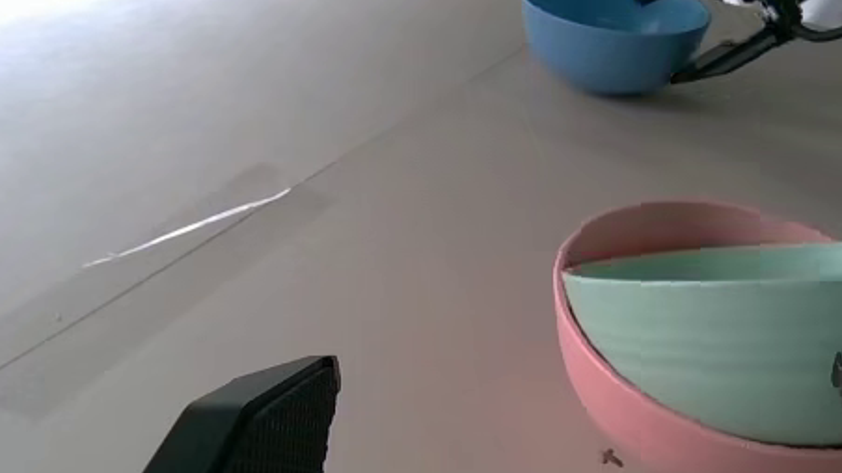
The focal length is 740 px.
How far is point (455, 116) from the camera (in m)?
0.468
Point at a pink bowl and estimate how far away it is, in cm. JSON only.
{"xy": [714, 460], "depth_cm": 22.0}
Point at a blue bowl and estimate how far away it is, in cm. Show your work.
Location: (615, 45)
Endpoints: (525, 29), (700, 40)
Size in pixels = √((700 − 525)² + (40 − 29)²) = 175 px
Real size ≈ 11.9 cm
Distance = focal length × real size / size in pixels = 740 × 11.9 / 175 = 50.3 cm
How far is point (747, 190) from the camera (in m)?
0.424
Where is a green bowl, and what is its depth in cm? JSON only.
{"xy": [731, 337], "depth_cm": 19.8}
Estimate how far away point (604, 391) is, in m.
0.232
